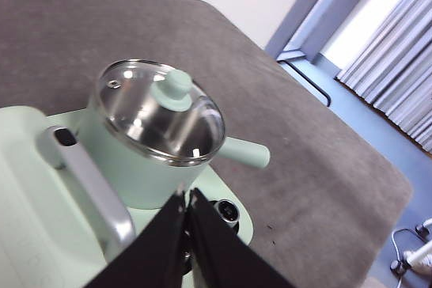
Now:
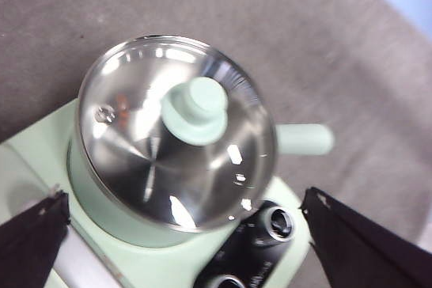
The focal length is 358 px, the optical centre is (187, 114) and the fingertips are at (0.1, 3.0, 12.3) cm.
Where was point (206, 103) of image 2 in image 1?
[180, 82]
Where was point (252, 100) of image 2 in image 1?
[208, 101]
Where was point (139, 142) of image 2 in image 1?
[134, 104]
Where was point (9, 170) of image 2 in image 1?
[39, 121]
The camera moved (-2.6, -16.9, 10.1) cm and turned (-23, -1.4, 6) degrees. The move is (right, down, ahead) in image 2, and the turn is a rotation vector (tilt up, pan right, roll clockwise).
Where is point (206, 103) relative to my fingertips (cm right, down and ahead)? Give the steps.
Same point in image 1: (180, 82)
Lens distortion: small
With the camera's turn undone = (180, 82) rotated by (23, 1.4, -6) degrees = (177, -76)
Shift in y = -76 - 103 = -179 px
Pixels from centre = -76 - 114 = -190 px
Depth = (focal length · move down - pixels from centre · move ahead) / shift = (358 · (-16.9) - (-190) · 10.1) / (-179) = (-6050.2 - (-1919)) / (-179) = -4131.2 / (-179) = 23.1 cm
Right of the camera = (x - centre x) · depth / focal length = (206 - 187) · 23.1 / 358 = 1.2 cm
Down from the camera = (y - centre y) · depth / focal length = (103 - 114) · 23.1 / 358 = -0.7 cm
From the fingertips = (right, down, depth) - fingertips = (1.2, -0.7, 23.1) - (0.1, 3.0, 12.3) = (1.1, -3.7, 10.8) cm
Would closing now pinch that exact spot? no
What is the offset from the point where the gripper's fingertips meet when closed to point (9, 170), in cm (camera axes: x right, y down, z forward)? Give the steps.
Same point in image 1: (39, 121)
Lens distortion: small
With the camera's turn undone = (39, 121) rotated by (23, 1.4, -6) degrees = (33, -12)
Shift in y = -12 - 170 = -182 px
Pixels from centre = -12 - 114 = -126 px
Depth = (focal length · move down - pixels from centre · move ahead) / shift = (358 · (-16.9) - (-126) · 10.1) / (-182) = (-6050.2 - (-1272.6)) / (-182) = -4777.6 / (-182) = 26.3 cm
Right of the camera ≈ -12.9 cm
Down from the camera ≈ 4.1 cm
From the fingertips = (right, down, depth) - fingertips = (-12.9, 4.1, 26.3) - (0.1, 3.0, 12.3) = (-13.0, 1.1, 14.0) cm
Would closing now pinch that exact spot? no
